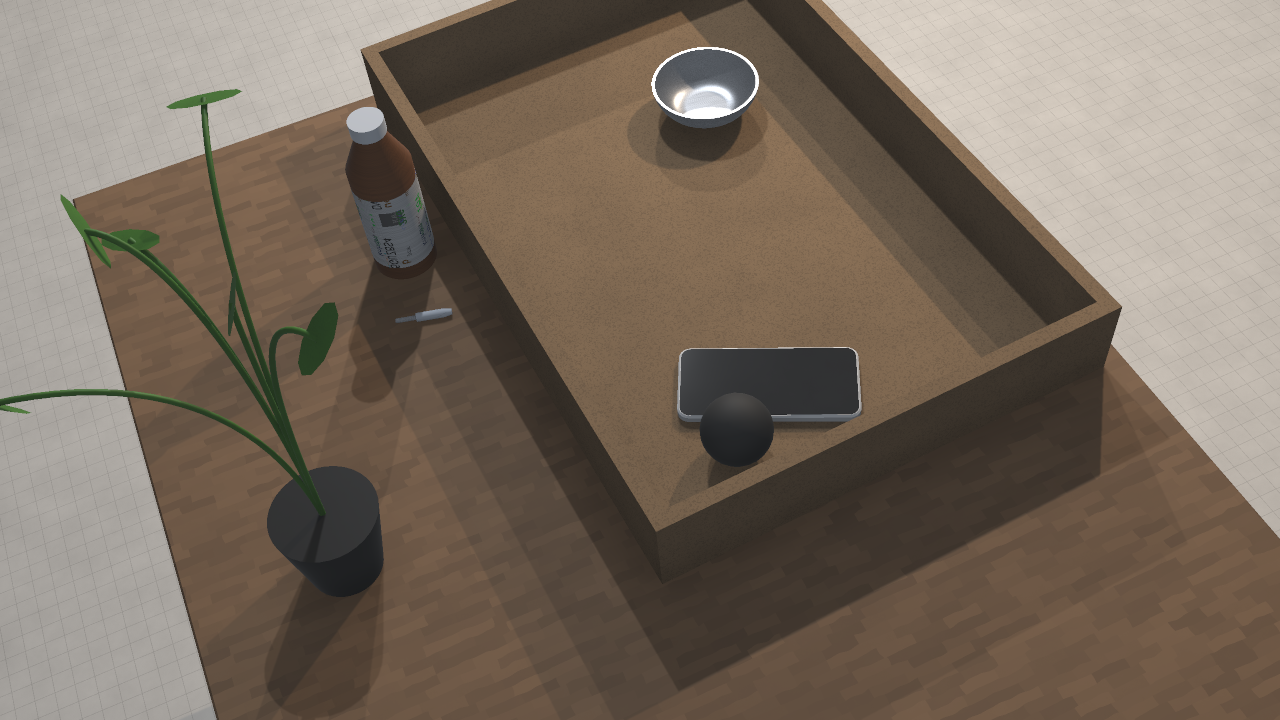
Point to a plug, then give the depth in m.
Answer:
(426,315), 1.212 m

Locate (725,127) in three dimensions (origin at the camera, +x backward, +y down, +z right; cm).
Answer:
(-133.2, -21.8, 8.0)

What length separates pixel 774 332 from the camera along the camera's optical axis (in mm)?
1178

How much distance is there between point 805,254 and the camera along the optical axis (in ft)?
4.03

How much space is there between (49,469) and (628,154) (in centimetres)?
114.7

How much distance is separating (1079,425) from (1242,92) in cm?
146.1

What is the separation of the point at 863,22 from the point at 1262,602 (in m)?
1.68

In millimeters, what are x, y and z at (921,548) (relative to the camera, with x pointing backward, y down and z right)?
(-1048, 139, 208)

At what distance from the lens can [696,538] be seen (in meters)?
1.02

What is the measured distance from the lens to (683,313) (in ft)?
3.93

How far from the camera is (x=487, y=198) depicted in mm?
1298

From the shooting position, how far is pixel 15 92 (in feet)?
8.35

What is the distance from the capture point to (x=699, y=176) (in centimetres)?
129.5

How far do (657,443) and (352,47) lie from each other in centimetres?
165.6

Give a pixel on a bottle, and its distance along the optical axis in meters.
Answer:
[388, 197], 1.169 meters

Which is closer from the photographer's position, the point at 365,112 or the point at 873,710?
the point at 873,710

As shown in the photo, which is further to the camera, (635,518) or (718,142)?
(718,142)

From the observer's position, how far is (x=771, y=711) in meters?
0.98
